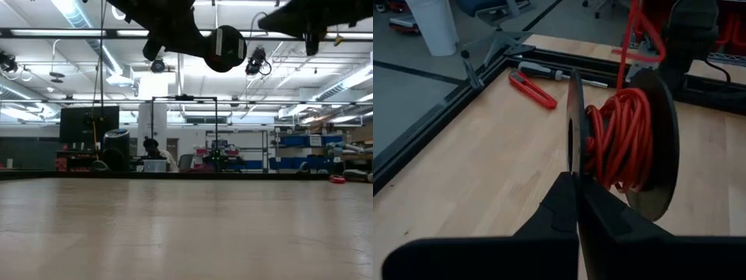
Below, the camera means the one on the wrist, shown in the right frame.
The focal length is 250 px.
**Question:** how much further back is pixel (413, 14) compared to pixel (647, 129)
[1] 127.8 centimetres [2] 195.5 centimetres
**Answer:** 2

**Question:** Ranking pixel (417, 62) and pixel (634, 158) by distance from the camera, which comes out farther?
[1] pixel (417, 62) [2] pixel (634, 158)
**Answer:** 1

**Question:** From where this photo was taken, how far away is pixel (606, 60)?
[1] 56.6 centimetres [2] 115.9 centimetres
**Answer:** 1

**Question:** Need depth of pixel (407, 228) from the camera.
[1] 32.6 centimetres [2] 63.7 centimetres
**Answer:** 1

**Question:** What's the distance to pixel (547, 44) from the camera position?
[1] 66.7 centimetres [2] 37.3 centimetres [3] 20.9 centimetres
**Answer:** 1

